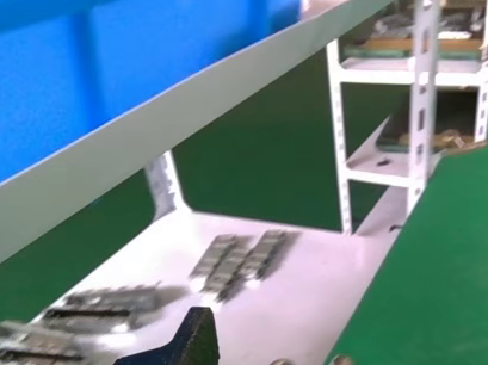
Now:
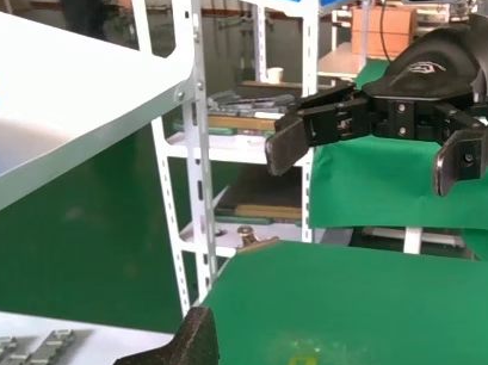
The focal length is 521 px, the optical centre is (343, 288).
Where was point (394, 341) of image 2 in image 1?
out of view
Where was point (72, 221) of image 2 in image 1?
[238, 158]
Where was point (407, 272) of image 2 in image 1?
out of view
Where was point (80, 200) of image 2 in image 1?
[243, 140]
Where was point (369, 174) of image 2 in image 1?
out of view
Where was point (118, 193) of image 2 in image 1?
[277, 133]
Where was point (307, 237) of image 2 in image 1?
hidden
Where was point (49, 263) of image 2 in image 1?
[221, 196]
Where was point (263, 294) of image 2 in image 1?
[480, 191]
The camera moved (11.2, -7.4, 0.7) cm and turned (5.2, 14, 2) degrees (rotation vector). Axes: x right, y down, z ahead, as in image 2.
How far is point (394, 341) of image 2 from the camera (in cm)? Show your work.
Match in image 1: out of view, so can't triangulate
Depth ≈ 62.8 cm
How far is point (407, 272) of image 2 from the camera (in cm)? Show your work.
Match in image 1: out of view, so can't triangulate
Depth ≈ 76.2 cm
